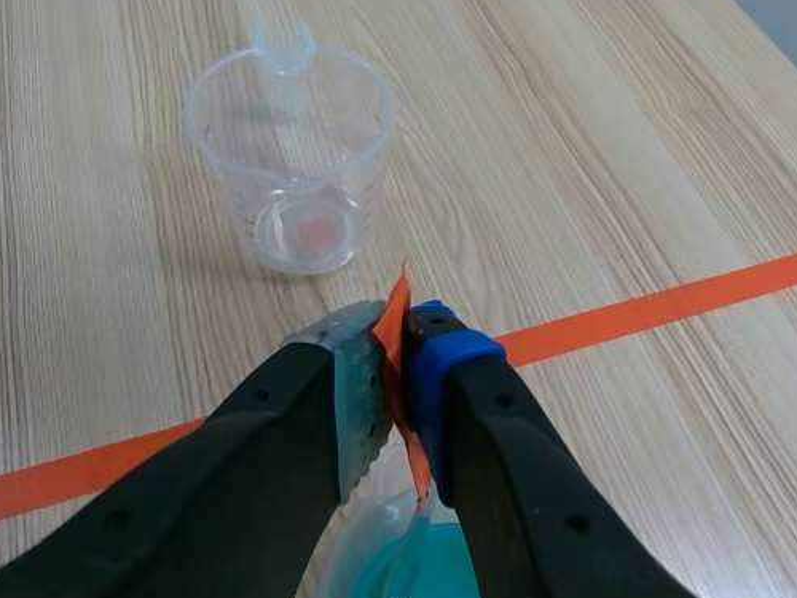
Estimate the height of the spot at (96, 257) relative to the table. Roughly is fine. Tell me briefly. Its height is 0in.
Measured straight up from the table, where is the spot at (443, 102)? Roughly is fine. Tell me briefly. It's 0in up.
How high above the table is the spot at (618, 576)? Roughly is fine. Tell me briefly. Its height is 9in.
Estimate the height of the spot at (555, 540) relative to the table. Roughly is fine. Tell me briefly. It's 9in up.
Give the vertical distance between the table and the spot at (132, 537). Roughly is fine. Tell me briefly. Its height is 9in.
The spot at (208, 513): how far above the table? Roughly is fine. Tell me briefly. It's 9in up.
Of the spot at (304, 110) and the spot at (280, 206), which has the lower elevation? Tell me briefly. It's the spot at (304, 110).
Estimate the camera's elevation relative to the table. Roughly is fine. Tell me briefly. It's 11in up.
